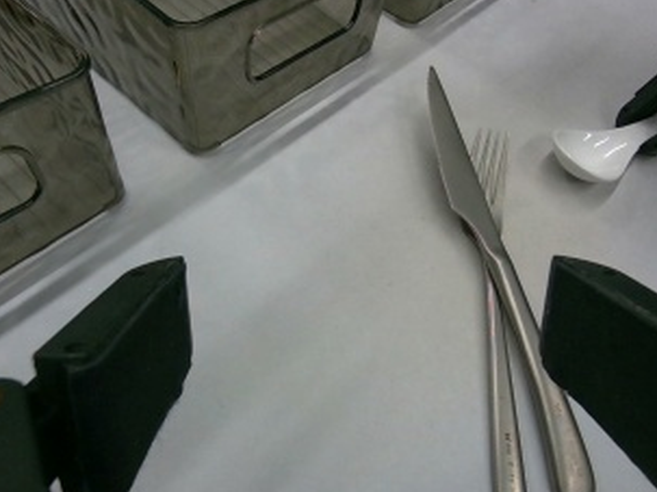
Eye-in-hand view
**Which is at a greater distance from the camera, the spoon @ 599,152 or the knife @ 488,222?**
spoon

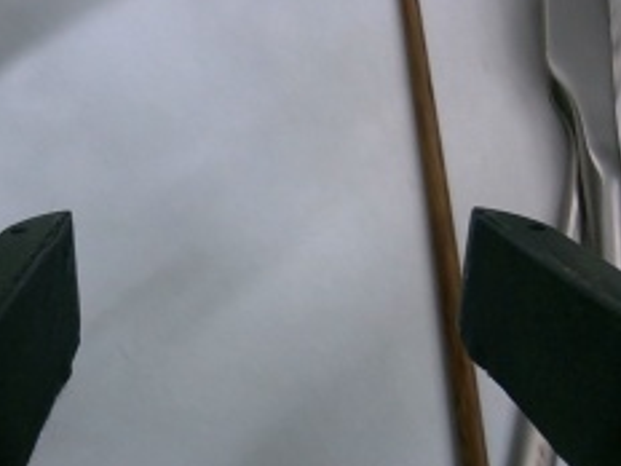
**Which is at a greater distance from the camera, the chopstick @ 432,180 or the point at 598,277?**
chopstick @ 432,180

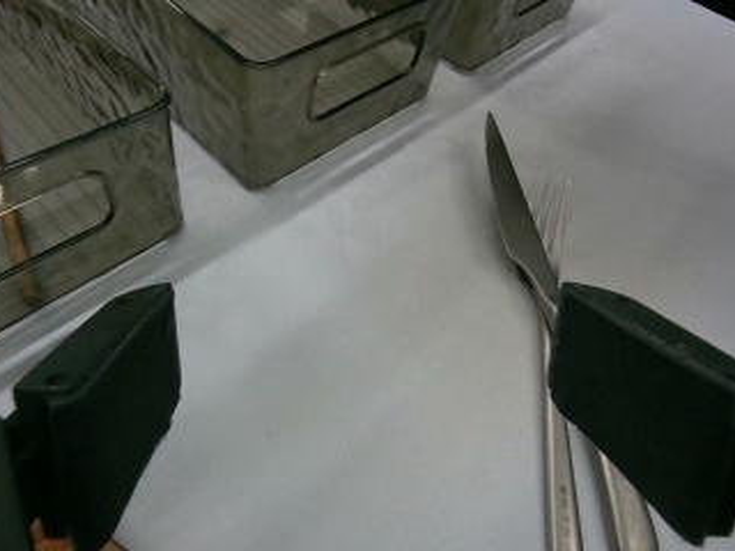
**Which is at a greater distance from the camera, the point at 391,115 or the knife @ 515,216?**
point at 391,115

